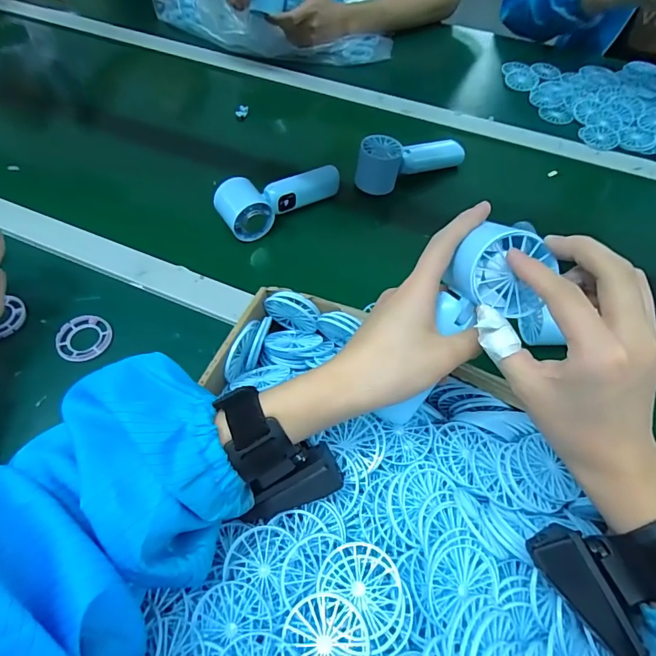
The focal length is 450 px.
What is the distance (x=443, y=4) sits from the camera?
0.825 m

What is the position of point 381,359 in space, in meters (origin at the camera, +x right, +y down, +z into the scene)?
(0.032, 0.018, 0.267)

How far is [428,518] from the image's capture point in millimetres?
297

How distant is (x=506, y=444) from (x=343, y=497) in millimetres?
130

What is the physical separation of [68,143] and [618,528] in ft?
3.883

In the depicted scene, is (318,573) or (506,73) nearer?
(318,573)

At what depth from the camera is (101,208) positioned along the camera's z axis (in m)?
1.096

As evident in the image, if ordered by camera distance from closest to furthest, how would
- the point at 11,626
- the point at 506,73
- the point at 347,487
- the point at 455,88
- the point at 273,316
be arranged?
the point at 11,626, the point at 347,487, the point at 273,316, the point at 506,73, the point at 455,88

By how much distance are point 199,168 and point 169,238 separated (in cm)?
20.4

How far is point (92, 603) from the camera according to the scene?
0.672 feet

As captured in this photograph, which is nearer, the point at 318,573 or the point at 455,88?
the point at 318,573

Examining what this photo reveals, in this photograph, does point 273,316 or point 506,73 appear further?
point 506,73

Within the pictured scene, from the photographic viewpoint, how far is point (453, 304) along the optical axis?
303 millimetres

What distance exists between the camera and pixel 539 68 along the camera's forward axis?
776mm

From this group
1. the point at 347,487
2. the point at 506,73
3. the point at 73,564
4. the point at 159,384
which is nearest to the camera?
the point at 73,564

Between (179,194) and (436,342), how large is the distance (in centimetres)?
109.8

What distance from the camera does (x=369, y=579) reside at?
0.274 m

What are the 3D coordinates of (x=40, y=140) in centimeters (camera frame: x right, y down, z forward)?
(-61.9, -40.4, 96.5)

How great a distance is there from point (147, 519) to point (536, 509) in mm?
256

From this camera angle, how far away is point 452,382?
37.5 centimetres

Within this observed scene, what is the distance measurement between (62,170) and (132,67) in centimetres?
32.2

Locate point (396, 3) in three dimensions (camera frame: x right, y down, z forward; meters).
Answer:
(0.118, -0.564, 0.779)

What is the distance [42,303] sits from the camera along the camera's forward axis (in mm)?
485
